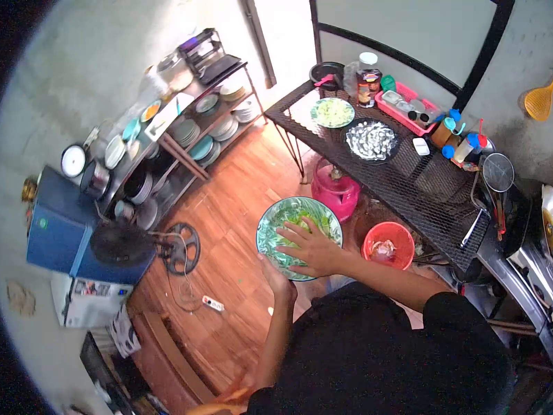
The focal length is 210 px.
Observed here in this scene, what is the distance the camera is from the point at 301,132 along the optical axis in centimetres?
95.8

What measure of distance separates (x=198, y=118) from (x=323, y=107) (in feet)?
3.990

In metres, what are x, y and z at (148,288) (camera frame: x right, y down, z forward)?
(-1.314, 0.788, 1.735)

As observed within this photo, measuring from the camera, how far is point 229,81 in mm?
1611

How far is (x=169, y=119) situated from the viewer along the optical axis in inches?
50.63

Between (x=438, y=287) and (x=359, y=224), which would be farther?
(x=359, y=224)

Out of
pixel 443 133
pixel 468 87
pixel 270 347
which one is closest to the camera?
pixel 270 347

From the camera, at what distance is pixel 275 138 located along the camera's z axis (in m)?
1.900

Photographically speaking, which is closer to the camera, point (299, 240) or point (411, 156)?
point (299, 240)

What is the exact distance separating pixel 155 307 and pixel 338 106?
2171 millimetres

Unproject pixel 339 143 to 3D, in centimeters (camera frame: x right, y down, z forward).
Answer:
(27.3, -28.6, 89.1)

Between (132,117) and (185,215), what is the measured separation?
1.035 metres

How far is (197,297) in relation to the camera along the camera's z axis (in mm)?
1590

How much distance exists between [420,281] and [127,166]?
5.709 ft

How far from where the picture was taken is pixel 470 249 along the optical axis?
0.599 meters

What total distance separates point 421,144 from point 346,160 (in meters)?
0.382

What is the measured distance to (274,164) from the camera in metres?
1.785

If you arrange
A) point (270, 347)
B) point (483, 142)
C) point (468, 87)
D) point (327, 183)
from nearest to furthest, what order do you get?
point (270, 347)
point (468, 87)
point (483, 142)
point (327, 183)

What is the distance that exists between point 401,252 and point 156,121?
6.510ft

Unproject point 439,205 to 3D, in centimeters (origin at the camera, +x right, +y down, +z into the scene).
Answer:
(68.1, -0.8, 70.8)

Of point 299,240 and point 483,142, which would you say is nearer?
point 299,240

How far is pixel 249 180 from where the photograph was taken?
186.7 cm

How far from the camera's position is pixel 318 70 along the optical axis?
3.401 feet
